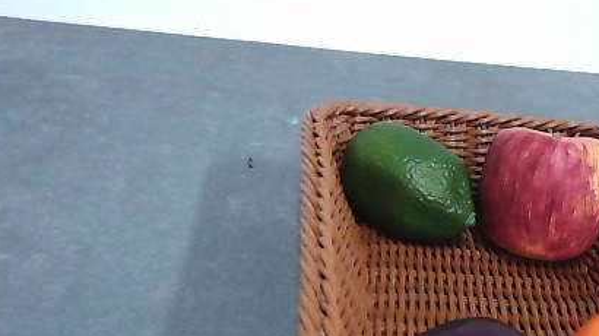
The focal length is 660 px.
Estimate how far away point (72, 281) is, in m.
0.329
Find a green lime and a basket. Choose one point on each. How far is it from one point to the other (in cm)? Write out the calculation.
Green lime: at (405, 181), depth ~ 34.9 cm
Basket: at (373, 288), depth ~ 33.6 cm
Gap across the image ~ 5.8 cm
Depth gap = 34.9 - 33.6 = 1.3 cm
Distance = sqrt(gap across the image**2 + depth gap**2) = sqrt(5.8**2 + 1.3**2) = 5.9 cm
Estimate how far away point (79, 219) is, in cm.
37.5
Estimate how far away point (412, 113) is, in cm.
40.6
